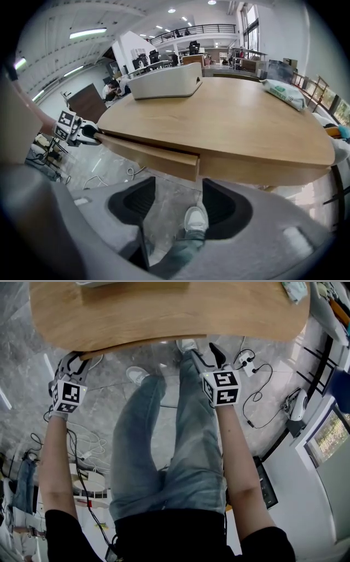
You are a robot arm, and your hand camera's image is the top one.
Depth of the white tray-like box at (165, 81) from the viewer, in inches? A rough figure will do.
9 inches

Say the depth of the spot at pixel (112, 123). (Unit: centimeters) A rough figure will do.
22 centimeters

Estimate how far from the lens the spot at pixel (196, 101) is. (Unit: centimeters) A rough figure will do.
20 centimeters

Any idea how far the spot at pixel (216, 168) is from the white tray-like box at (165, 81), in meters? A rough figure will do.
0.26 meters

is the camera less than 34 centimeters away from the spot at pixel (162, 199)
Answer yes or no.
no

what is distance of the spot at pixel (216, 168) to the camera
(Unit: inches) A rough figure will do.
5 inches

